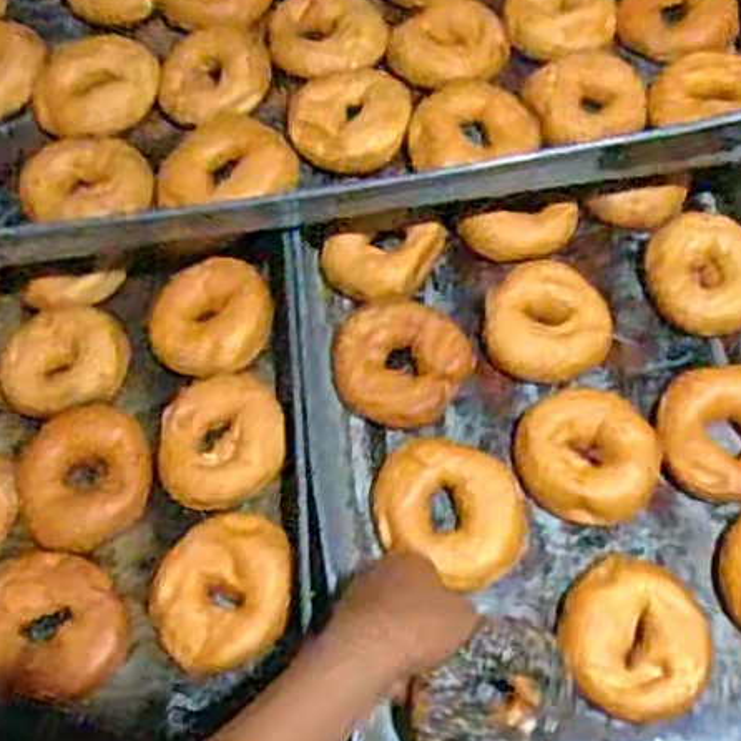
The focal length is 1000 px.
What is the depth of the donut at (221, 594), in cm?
67.6
